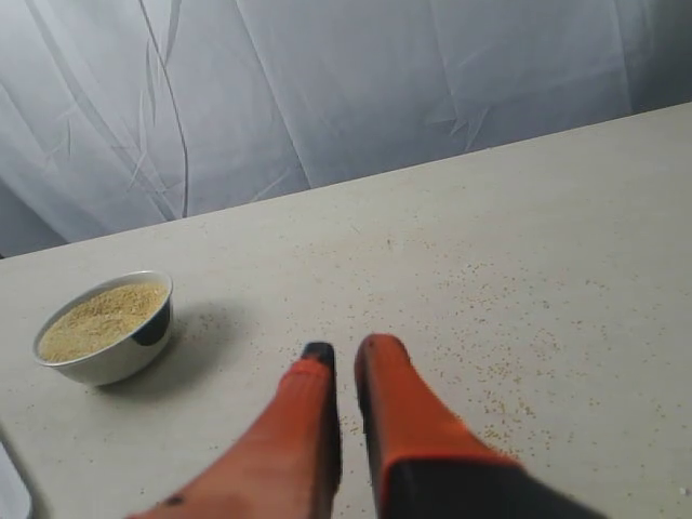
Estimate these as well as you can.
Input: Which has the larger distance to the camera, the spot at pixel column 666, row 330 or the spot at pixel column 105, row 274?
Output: As for the spot at pixel column 666, row 330 and the spot at pixel column 105, row 274, the farther away is the spot at pixel column 105, row 274.
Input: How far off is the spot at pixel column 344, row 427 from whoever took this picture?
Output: As far as I can tell, the spot at pixel column 344, row 427 is 0.356 meters from the camera.
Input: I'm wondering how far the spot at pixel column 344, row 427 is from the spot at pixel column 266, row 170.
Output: In the real scene, the spot at pixel column 266, row 170 and the spot at pixel column 344, row 427 are separated by 0.571 meters, point to point.
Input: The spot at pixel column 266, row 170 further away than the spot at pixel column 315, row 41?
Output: yes
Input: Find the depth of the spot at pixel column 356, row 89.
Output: Seen from the camera, the spot at pixel column 356, row 89 lies at a depth of 0.766 meters.
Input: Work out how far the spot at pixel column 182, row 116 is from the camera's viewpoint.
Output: The spot at pixel column 182, row 116 is at a depth of 0.828 meters.
